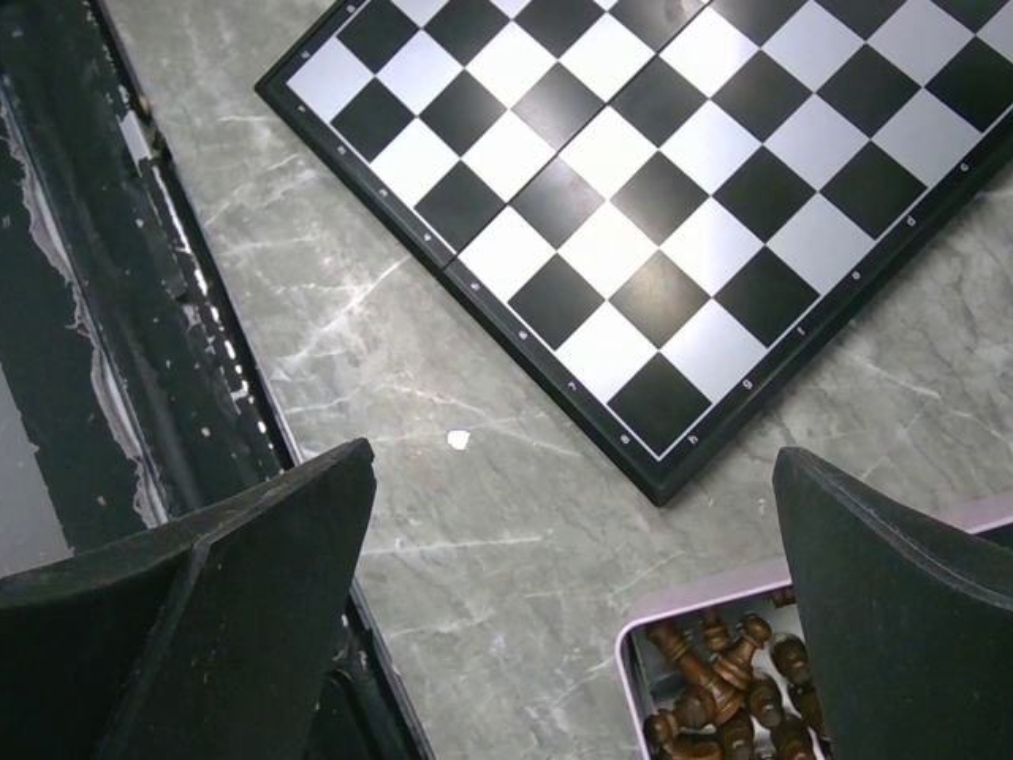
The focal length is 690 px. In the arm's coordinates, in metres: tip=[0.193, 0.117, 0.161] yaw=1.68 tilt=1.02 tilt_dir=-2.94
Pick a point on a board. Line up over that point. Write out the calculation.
Board: pixel (660, 173)
Spot straight below the gripper: (633, 468)
Gap right in the image ≈ 0.012 m
Gap up in the image ≈ 0.127 m
Image right, in the arm's axes = (cos(yaw), sin(yaw)) = (cos(1.68), sin(1.68)) = (-0.109, 0.994)
Image up, in the arm's axes = (-sin(yaw), cos(yaw)) = (-0.994, -0.109)
Move = gap right × image right + gap up × image up = 0.012 × (-0.109, 0.994) + 0.127 × (-0.994, -0.109) = (-0.128, -0.002) m
New position = tip + move = (0.193, 0.117) + (-0.128, -0.002) = (0.065, 0.115) m
Length of the move = √((-0.128)² + (-0.002)²) = 0.128 m
Lined up before the move (within 0.02 m)? 0.128 ≥ 0.02, so no
